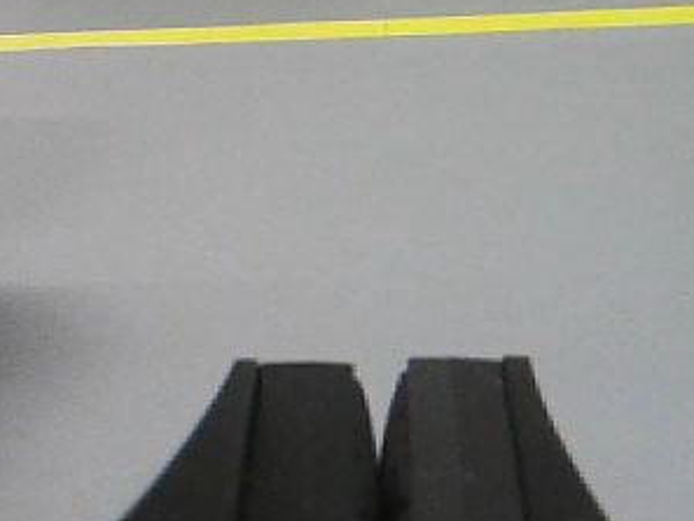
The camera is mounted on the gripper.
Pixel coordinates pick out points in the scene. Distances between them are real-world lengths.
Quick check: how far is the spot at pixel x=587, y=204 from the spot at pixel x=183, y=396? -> 0.55 meters
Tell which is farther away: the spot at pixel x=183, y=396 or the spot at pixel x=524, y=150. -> The spot at pixel x=524, y=150
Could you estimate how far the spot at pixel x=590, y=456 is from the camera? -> 1.14 meters
